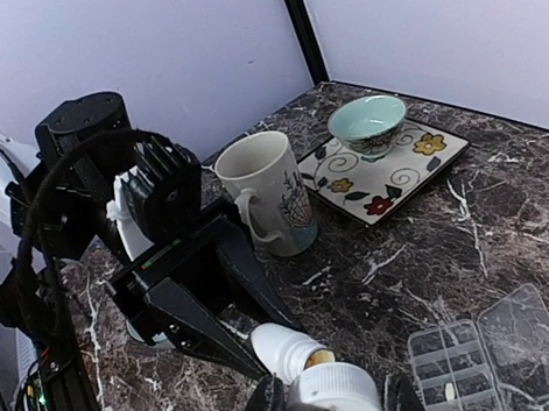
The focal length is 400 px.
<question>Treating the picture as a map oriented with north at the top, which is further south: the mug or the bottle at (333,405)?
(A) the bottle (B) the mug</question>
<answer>A</answer>
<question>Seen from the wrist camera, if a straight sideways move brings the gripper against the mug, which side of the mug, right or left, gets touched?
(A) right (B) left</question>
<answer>A</answer>
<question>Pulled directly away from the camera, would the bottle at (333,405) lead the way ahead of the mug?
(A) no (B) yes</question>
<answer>A</answer>
